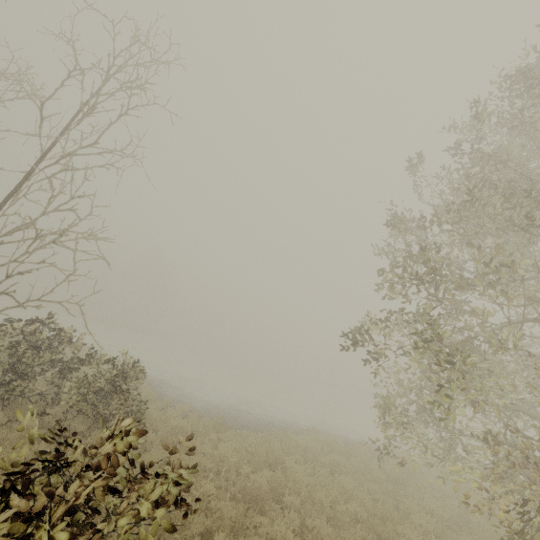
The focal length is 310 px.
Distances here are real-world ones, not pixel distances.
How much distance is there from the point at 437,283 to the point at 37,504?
686 centimetres

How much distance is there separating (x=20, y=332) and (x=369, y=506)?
10.7 m

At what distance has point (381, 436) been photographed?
22.6 meters

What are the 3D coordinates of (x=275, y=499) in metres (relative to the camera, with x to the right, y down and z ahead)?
(0.16, 5.95, 7.85)

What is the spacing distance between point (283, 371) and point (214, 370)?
3339 cm

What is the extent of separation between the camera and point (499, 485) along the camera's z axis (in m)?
5.73

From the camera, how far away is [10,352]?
8.00m

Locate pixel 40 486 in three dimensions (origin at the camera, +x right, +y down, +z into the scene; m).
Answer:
(-1.92, 1.82, 2.59)

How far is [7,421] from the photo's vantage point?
739 centimetres

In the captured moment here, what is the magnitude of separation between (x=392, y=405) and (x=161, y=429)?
7.65 meters

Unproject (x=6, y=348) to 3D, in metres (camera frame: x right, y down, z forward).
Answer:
(-6.61, 1.98, 7.80)

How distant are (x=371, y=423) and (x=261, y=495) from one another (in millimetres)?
24501

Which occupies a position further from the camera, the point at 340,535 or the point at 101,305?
the point at 101,305

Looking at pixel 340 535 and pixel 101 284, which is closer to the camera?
pixel 340 535

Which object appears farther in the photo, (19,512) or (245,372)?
(245,372)

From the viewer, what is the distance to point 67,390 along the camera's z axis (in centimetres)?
794

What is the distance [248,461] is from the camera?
984 cm

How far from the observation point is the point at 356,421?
27338 mm

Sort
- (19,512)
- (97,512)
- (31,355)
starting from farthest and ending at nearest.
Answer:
1. (31,355)
2. (97,512)
3. (19,512)

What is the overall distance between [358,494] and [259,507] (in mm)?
3595

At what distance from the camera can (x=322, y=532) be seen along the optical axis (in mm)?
6232

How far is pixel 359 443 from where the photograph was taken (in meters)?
15.0

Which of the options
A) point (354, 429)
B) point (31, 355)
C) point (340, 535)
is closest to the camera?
point (340, 535)
